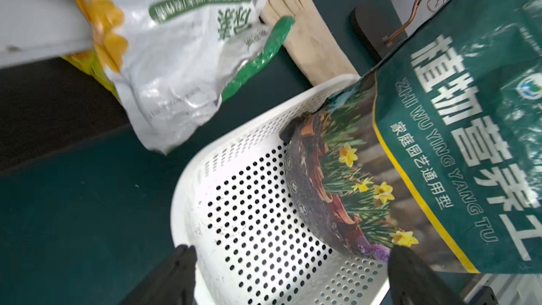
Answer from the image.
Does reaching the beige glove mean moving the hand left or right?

Right, judging by the image.

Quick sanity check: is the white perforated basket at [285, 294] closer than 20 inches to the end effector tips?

yes

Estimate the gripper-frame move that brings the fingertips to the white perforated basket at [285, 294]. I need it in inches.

The gripper should go 0.4 inches to the left, 9.6 inches down and 5.1 inches forward.

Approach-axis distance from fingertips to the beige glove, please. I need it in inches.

It's 16.1 inches.

